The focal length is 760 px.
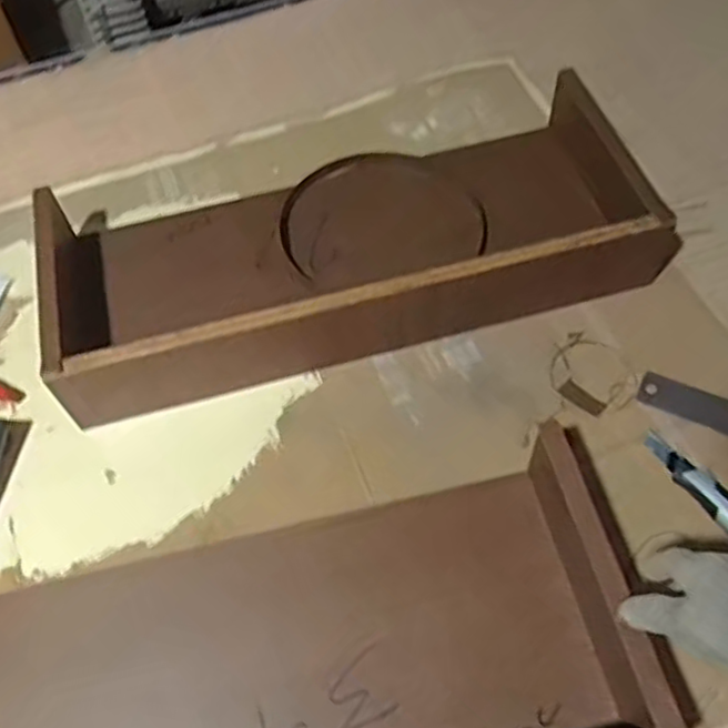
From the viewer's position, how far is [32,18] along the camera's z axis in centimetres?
209.9

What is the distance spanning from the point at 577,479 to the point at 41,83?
106.9cm

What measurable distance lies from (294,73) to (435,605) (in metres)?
0.92

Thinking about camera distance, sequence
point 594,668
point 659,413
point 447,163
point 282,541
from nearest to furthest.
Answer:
point 594,668
point 282,541
point 659,413
point 447,163

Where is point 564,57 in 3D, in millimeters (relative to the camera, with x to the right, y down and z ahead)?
(333, -510, 1261)

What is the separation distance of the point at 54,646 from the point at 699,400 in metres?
0.71

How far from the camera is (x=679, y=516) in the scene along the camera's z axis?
771 mm

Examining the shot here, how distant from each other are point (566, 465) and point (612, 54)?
80.9 centimetres

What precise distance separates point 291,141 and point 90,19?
94.1cm

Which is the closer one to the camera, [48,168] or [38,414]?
[38,414]

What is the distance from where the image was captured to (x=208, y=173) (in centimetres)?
109.1

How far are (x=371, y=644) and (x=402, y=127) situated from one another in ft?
2.42

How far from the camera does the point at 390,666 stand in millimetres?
696

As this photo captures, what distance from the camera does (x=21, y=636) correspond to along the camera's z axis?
0.72 m

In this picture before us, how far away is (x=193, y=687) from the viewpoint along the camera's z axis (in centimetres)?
69.2

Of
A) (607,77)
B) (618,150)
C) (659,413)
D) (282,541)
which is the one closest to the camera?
(282,541)

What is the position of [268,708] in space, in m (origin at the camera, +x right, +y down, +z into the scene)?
(-0.086, 0.310, 0.682)

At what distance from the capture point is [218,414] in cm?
86.9

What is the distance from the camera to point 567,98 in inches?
38.45

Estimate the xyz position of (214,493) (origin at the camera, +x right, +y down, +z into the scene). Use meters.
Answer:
(-0.161, 0.140, 0.821)

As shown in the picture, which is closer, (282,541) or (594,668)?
(594,668)

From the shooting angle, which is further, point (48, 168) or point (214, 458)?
point (48, 168)

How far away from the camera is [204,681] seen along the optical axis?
0.69m
